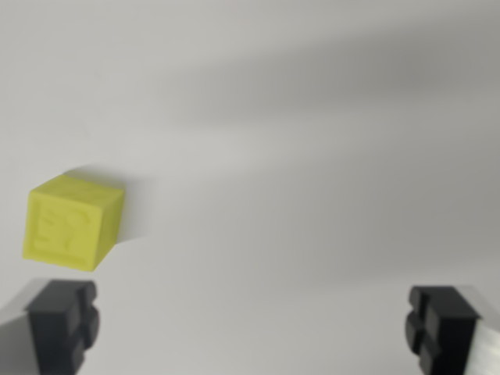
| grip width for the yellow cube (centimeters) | 7.2 |
